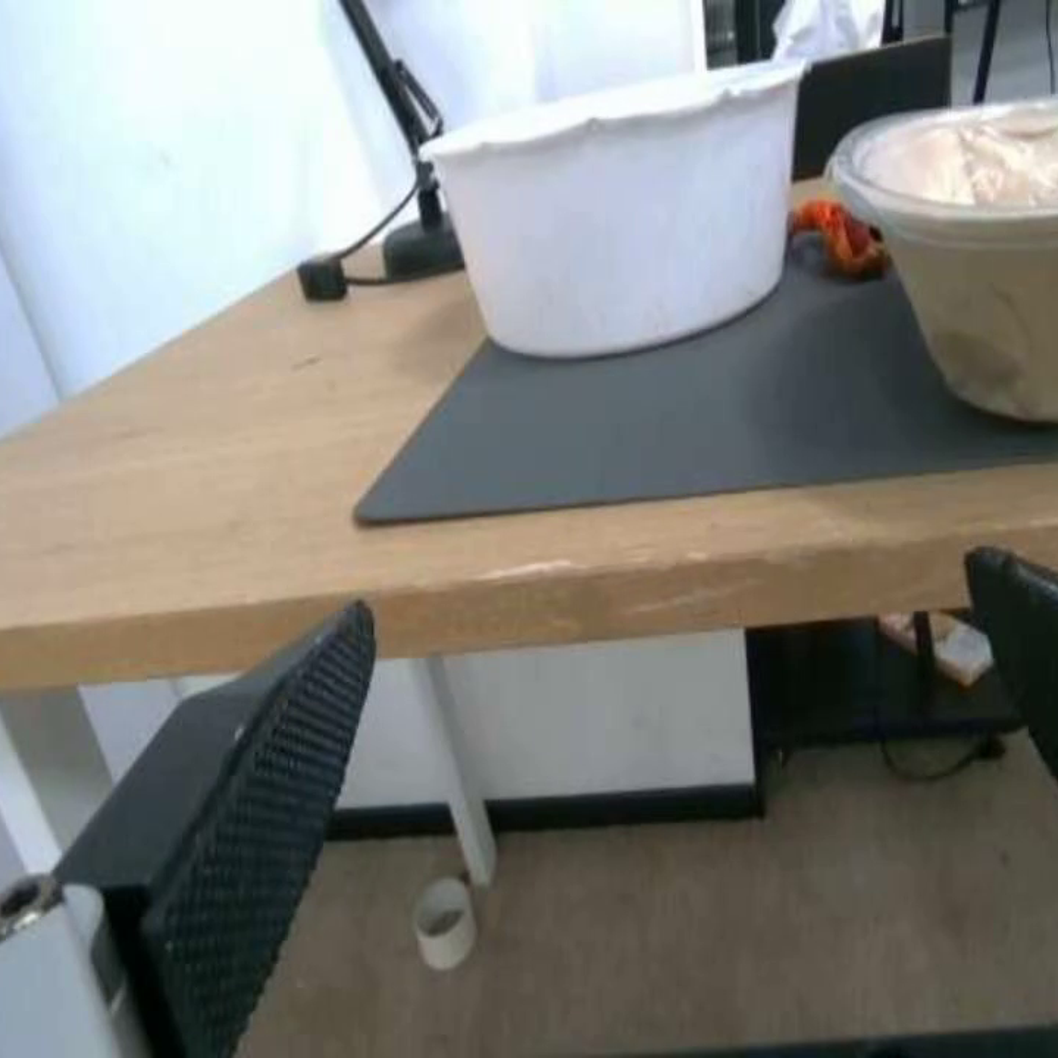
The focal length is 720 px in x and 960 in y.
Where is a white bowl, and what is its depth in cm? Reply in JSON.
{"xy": [622, 210], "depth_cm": 33.8}
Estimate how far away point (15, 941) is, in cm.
6.2
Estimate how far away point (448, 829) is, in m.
1.20
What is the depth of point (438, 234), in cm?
63.3
